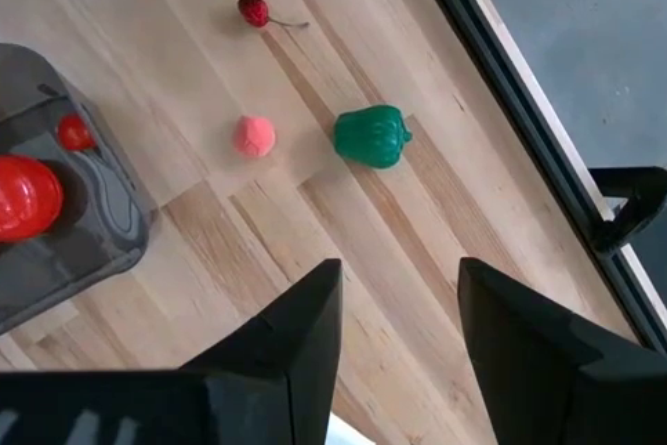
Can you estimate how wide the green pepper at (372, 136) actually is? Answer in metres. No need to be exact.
0.06 m
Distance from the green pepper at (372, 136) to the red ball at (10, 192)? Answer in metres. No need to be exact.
0.23 m
